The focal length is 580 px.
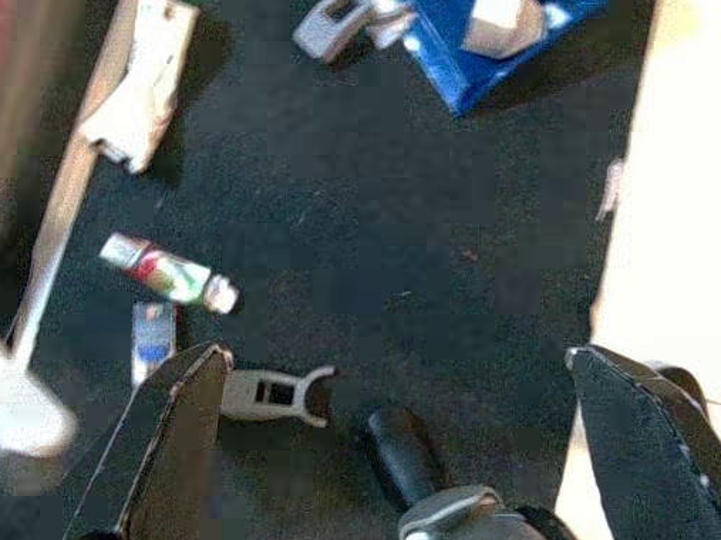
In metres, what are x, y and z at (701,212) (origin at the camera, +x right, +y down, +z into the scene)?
(0.414, -0.070, 0.696)

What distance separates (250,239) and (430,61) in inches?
12.01

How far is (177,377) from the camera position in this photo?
0.291ft

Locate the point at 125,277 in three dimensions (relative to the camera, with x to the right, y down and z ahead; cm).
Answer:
(-27.2, 0.9, 66.4)

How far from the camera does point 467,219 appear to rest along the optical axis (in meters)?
0.687

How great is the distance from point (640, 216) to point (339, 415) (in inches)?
16.94

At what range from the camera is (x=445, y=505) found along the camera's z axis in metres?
0.328

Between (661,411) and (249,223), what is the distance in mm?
628

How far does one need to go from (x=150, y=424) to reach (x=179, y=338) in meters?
0.605

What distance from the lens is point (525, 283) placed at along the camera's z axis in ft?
2.234

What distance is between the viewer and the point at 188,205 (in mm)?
681

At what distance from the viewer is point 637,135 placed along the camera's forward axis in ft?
2.318

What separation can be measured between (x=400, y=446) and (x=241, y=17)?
1.811ft

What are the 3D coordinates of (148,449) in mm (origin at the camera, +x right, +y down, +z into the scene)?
(-28, 24, 74)

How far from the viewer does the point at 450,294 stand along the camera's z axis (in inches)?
26.56

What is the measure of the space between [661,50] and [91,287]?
752 mm

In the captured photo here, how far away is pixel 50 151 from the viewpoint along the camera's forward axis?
68.9 cm

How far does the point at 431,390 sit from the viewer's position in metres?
0.659
